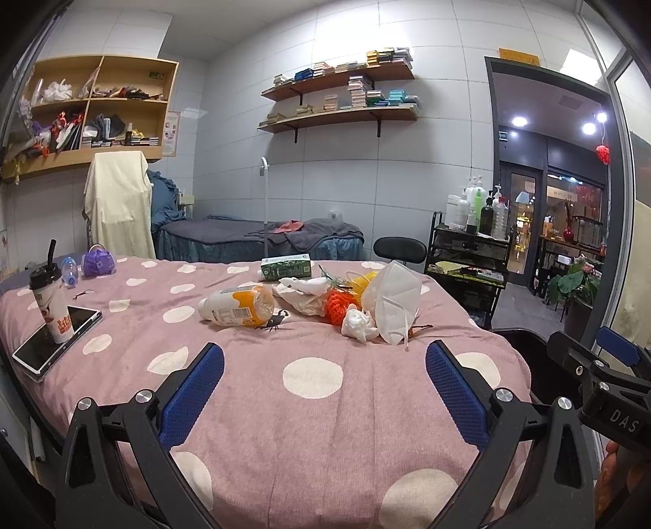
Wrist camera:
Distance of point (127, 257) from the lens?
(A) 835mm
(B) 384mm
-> A
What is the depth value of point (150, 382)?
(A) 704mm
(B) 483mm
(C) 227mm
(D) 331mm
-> C
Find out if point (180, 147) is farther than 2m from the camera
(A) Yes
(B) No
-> A
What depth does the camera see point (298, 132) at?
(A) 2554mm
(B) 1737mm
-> B
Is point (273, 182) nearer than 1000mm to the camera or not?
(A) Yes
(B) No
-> B
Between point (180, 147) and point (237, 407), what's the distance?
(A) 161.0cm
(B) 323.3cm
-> B
